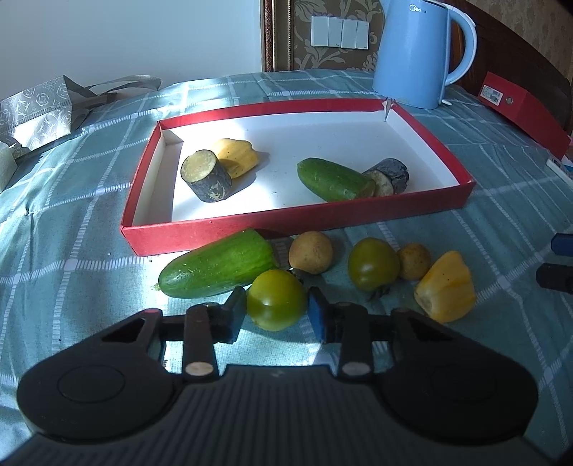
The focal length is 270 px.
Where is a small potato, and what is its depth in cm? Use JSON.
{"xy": [311, 252], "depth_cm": 16.9}
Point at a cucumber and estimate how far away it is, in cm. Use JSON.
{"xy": [218, 267], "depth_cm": 15.5}
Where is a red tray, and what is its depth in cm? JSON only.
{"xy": [297, 218], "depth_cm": 19.0}
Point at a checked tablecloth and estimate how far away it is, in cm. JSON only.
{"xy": [71, 265], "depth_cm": 17.5}
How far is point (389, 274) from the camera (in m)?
0.157
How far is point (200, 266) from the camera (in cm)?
15.4
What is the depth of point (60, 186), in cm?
26.0
